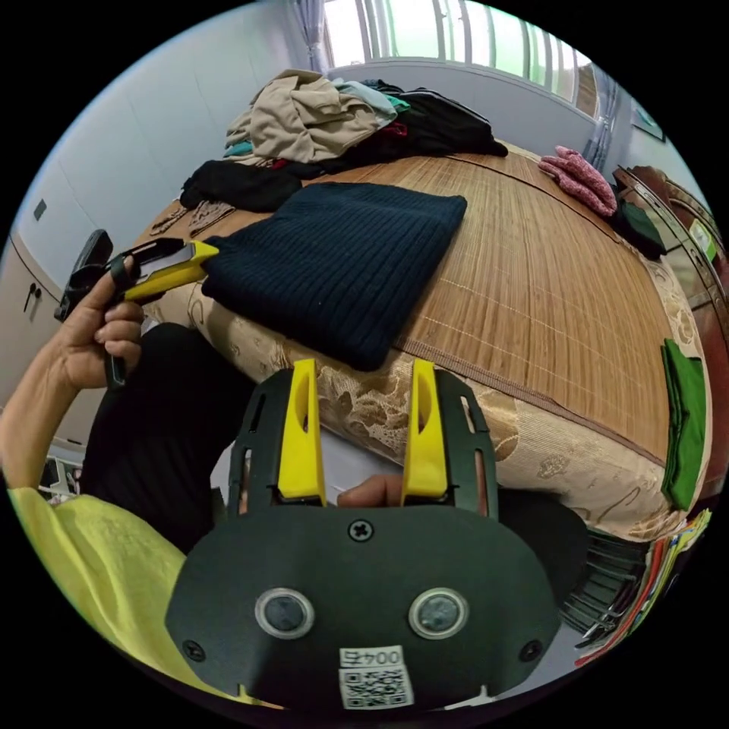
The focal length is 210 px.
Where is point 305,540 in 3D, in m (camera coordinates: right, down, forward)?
(-0.014, 0.043, 0.043)

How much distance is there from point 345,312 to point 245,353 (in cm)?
19.3

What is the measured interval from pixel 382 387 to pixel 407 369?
0.108ft

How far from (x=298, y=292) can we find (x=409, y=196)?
29.3 cm

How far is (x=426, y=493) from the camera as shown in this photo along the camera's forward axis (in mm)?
60

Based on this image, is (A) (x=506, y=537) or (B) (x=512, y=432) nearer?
(A) (x=506, y=537)

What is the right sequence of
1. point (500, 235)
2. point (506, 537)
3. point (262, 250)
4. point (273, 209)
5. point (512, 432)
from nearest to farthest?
point (506, 537) < point (512, 432) < point (262, 250) < point (500, 235) < point (273, 209)

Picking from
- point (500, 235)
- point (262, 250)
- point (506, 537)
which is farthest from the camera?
point (500, 235)

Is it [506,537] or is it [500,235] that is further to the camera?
[500,235]

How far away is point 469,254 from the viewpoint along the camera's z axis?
283 mm

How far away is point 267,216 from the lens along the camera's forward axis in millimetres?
381

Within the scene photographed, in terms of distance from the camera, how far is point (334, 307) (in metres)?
0.20

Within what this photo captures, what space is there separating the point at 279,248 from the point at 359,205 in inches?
5.53

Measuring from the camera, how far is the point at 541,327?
0.748 ft

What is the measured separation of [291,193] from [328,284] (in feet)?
1.26

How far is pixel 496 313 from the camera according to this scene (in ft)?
0.79

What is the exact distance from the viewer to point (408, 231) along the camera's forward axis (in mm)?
219

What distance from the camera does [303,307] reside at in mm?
204

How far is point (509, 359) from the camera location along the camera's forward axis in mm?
216

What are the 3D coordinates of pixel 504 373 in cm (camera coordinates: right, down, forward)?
(16.3, 0.4, 21.1)

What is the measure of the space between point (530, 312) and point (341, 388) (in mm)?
281

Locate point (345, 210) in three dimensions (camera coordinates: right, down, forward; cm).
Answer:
(-2.4, -22.9, 25.5)
